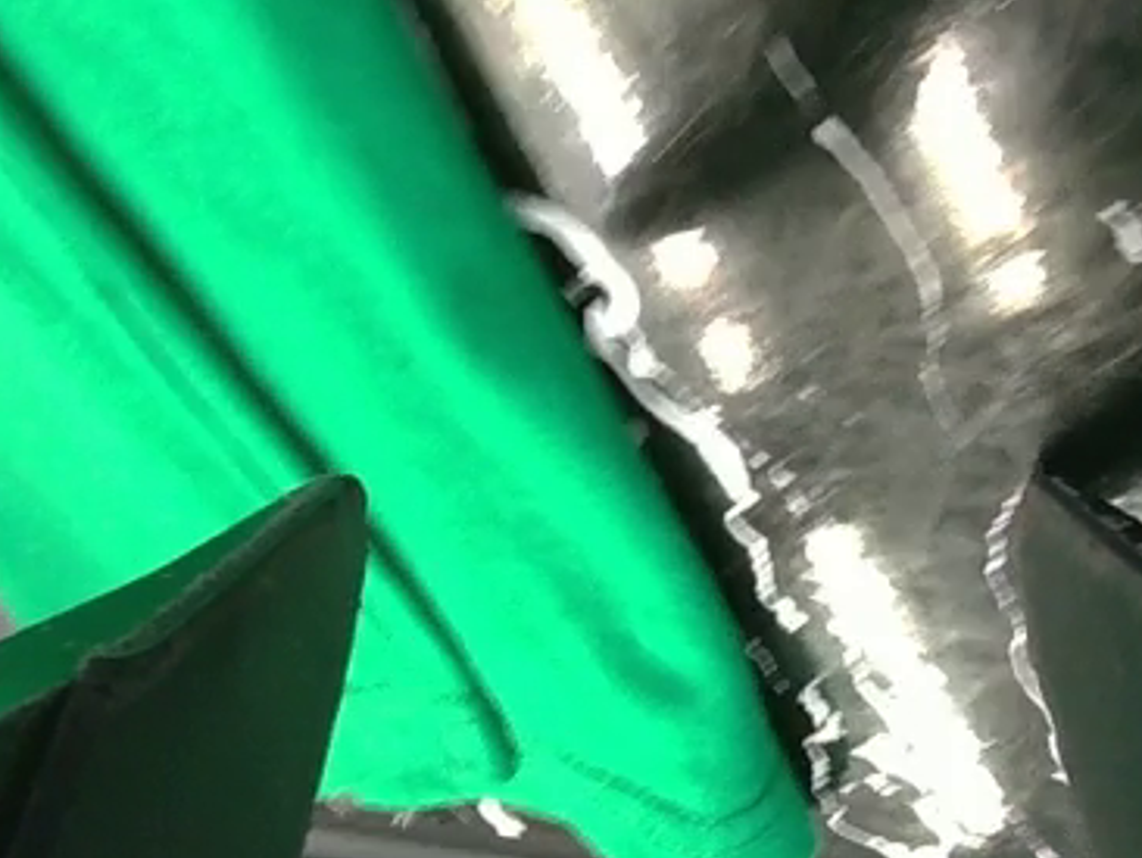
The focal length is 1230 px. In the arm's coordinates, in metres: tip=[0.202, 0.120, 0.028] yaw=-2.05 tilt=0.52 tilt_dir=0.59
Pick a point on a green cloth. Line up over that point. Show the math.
Green cloth: pixel (82, 163)
Spot straight below the gripper: (756, 414)
Offset right in the picture: about -0.105 m
Offset up in the picture: about 0.021 m
Picture right, in the arm's axes = (cos(yaw), sin(yaw)) = (cos(-2.05), sin(-2.05)) = (-0.461, -0.887)
Picture up, in the arm's axes = (-sin(yaw), cos(yaw)) = (0.887, -0.461)
Move = offset right * picture right + offset up * picture up = -0.105 * (-0.461, -0.887) + 0.021 * (0.887, -0.461) = (0.067, 0.083) m
New position = tip + move = (0.202, 0.120) + (0.067, 0.083) = (0.269, 0.203) m
Length of the move = sqrt(0.067^2 + 0.083^2) = 0.107 m
Already lined up (within 0.02 m)? 0.107 >= 0.02, so no
